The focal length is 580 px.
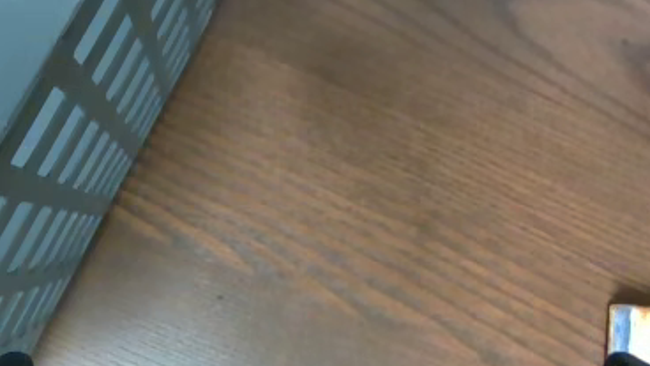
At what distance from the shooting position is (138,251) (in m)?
0.360

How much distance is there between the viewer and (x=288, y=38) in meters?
0.393

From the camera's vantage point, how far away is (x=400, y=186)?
1.282ft

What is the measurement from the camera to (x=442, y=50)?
1.340 feet

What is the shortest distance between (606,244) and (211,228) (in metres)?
0.275

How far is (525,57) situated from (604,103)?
6.8 centimetres

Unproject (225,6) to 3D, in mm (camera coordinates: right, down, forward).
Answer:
(-68, -121, 390)

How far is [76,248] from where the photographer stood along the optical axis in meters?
0.312

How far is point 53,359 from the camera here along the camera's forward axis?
0.344 meters

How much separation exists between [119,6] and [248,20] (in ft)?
0.653

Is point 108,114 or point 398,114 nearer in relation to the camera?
point 108,114

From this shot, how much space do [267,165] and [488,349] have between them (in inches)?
7.55

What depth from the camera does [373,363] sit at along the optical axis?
373 millimetres

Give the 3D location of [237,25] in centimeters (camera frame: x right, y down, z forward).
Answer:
(-6.0, -10.7, 38.9)

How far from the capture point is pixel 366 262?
38.1 centimetres

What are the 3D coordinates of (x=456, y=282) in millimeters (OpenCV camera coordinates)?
(88, 67, 388)

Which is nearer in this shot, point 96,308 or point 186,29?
point 186,29

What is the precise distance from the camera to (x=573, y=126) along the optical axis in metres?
0.415

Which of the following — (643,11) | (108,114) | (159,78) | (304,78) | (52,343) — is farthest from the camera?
(643,11)

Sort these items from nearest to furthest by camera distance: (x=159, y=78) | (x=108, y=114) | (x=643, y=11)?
(x=108, y=114) < (x=159, y=78) < (x=643, y=11)

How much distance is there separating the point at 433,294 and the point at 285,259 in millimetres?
102

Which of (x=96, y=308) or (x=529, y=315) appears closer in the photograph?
(x=96, y=308)

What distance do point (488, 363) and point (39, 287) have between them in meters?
0.280
